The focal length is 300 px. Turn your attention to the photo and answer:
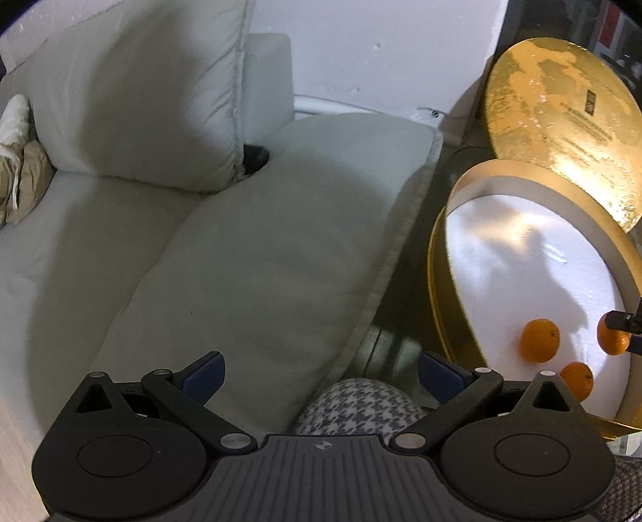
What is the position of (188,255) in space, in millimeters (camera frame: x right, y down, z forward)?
(-152, -29, 309)

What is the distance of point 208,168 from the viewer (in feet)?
1.25

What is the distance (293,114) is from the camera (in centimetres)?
52.5

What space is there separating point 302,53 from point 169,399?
565mm

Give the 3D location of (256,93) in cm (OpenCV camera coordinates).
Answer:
(-11.2, -30.8, 41.1)

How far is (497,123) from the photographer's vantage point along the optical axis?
33.5 cm

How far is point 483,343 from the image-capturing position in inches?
9.64

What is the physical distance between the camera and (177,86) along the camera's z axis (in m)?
0.30

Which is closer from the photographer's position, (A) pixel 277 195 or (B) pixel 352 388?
(B) pixel 352 388

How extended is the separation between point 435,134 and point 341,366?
37.0 centimetres

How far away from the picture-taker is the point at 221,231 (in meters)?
0.32

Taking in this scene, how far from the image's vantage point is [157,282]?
0.30 m

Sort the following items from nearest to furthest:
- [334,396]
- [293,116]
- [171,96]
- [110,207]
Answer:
1. [334,396]
2. [171,96]
3. [110,207]
4. [293,116]

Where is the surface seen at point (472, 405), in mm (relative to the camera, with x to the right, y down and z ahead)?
(42, 35, 72)

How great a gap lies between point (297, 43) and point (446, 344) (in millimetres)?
530

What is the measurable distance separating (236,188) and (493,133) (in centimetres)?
37.2

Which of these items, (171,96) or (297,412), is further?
(171,96)

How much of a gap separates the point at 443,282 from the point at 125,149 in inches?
20.69

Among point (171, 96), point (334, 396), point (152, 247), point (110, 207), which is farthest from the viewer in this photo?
point (110, 207)

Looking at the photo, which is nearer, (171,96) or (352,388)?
(352,388)

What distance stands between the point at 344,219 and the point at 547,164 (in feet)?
1.06

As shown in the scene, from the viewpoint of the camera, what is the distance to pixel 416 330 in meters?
0.29

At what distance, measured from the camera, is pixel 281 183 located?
34.0 centimetres
